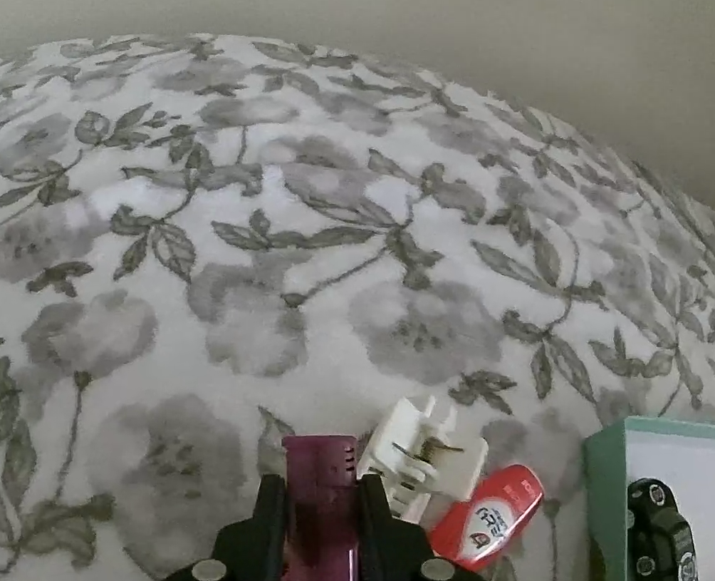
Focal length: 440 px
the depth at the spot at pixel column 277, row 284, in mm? 202 mm
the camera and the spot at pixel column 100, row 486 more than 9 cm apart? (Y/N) Y
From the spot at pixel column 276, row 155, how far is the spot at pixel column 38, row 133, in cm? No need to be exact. 18 cm
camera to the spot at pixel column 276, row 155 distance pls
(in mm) 258 mm
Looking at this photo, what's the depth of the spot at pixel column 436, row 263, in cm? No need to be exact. 23 cm
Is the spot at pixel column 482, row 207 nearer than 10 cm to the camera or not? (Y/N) N
